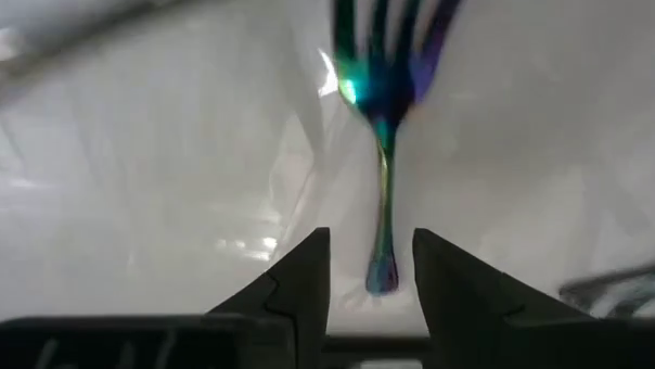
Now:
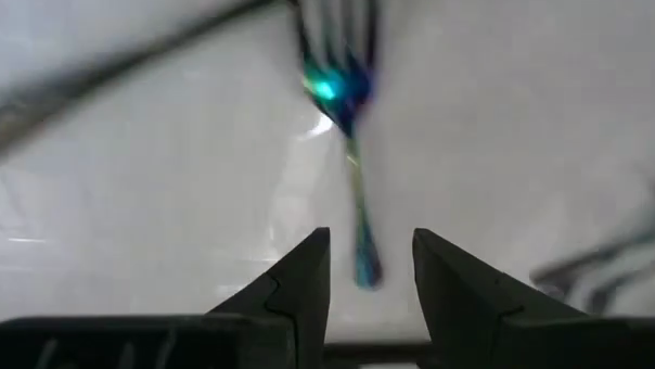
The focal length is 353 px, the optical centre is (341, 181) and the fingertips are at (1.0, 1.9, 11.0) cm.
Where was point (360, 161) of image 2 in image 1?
[393, 165]
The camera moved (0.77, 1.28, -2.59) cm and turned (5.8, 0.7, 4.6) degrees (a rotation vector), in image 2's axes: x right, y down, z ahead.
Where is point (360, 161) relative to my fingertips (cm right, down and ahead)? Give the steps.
Same point in image 1: (393, 165)
Lens distortion: small
Corrected for the turn = (393, 165) rotated by (-5.8, -0.7, -4.6) degrees = (389, 197)
Disparity in y = 197 − 161 = 36 px
Pixels from centre = 197 − 181 = 16 px
Depth = (focal length × move down − pixels from centre × move ahead) ÷ disparity = (353 × 1.28 − 16 × (-2.59)) ÷ 36 = (451.84 − (-41.44)) ÷ 36 = 493.28 ÷ 36 = 13.7 cm
Right of the camera = (x − centre x) × depth ÷ focal length = (360 − 341) × 13.7 ÷ 353 = 0.7 cm
Down from the camera = (y − centre y) × depth ÷ focal length = (161 − 181) × 13.7 ÷ 353 = -0.8 cm
From the fingertips = (right, down, depth) − fingertips = (0.7, -0.8, 13.7) − (1.0, 1.9, 11.0) = (-0.3, -2.7, 2.7) cm
Is that point where the fingertips would close? no
